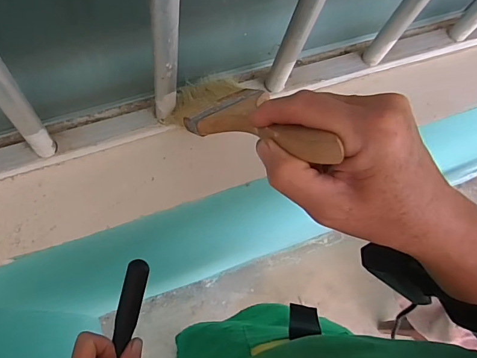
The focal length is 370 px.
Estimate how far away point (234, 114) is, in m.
0.262
